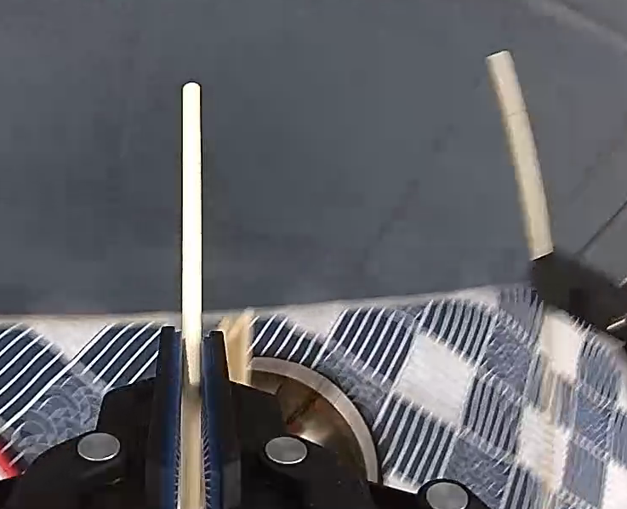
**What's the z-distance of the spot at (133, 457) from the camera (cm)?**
The depth is 7.7 centimetres.

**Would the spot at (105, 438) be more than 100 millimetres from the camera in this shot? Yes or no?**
No.

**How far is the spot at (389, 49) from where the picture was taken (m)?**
I'd estimate 0.262 metres.

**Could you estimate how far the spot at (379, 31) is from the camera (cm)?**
About 25.1 centimetres from the camera.

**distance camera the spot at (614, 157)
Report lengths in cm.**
I'd say 44.6 centimetres.

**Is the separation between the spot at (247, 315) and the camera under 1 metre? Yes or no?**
Yes.

